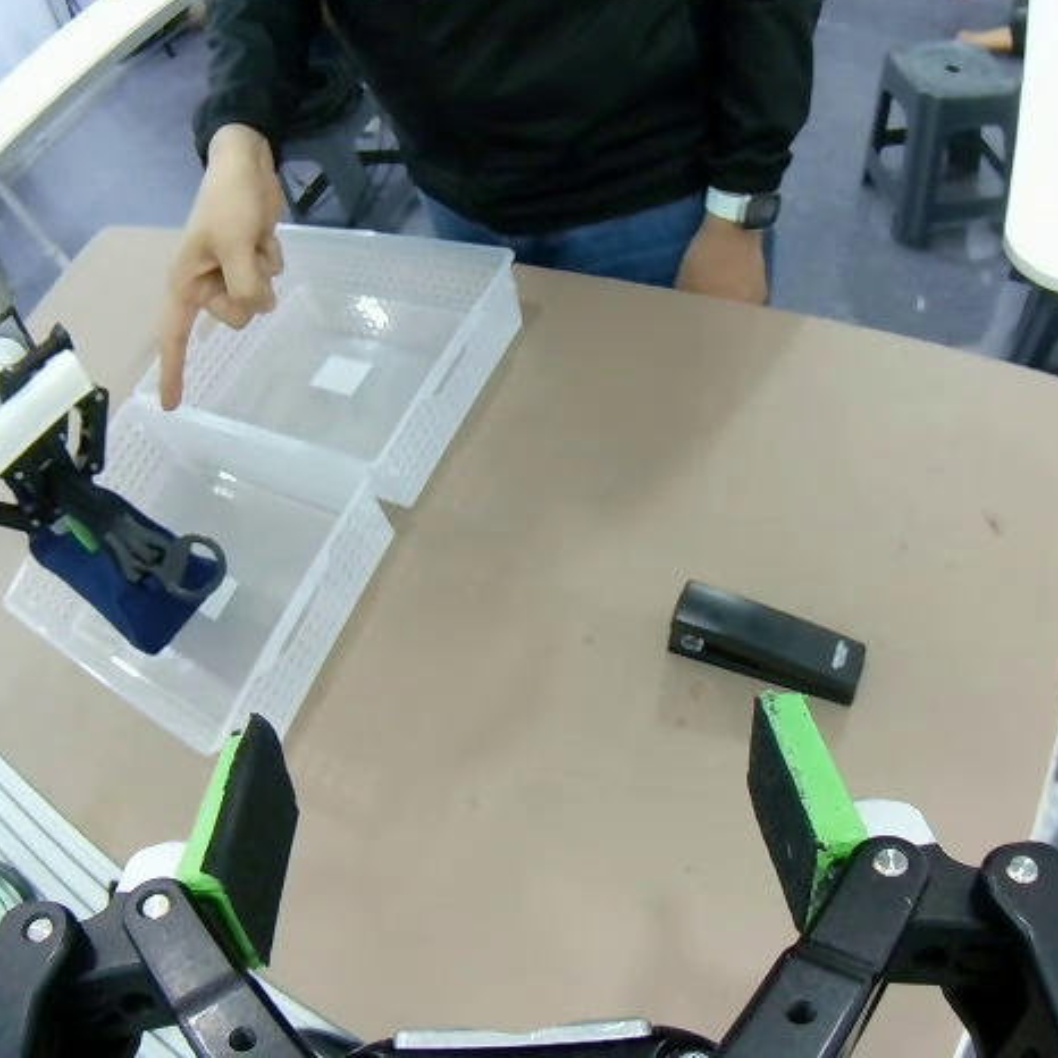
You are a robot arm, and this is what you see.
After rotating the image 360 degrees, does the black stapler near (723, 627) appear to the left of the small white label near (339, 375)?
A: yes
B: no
B
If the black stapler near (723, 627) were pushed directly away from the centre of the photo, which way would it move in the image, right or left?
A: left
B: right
B
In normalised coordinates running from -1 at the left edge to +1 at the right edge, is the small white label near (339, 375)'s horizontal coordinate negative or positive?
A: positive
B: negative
B
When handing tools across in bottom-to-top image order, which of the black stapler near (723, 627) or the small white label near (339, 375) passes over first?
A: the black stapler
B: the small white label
A
